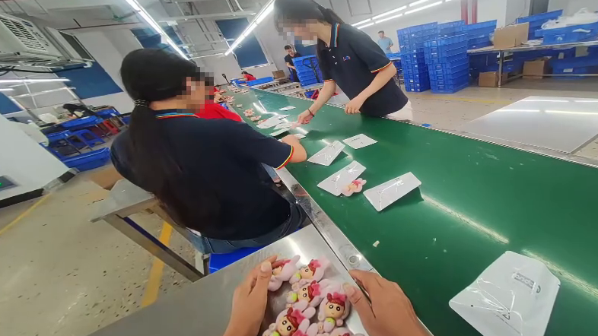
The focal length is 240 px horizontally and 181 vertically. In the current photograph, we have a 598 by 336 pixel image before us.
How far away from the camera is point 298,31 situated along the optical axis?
98.1cm

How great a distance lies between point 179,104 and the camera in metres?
0.755

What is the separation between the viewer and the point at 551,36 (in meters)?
1.858

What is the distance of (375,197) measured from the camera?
606 millimetres

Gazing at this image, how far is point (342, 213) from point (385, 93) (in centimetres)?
84.1

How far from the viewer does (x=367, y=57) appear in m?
0.927

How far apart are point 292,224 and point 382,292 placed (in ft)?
2.008

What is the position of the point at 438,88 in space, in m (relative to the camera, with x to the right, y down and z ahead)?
(2.200, -1.689, 3.256)

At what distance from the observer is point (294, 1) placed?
3.025 feet

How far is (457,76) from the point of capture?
3026 millimetres

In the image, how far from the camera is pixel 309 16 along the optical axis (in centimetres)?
92.5

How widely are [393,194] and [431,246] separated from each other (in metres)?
0.176

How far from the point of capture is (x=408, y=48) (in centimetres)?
307.7

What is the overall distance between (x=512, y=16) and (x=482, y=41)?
230.5cm

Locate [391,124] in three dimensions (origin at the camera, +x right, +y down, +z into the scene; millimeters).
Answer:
(481, -300, 1159)

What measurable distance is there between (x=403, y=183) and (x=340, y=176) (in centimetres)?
20.5

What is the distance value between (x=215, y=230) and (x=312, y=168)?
0.386 meters

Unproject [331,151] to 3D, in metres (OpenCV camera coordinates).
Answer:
(0.123, -0.079, 0.905)
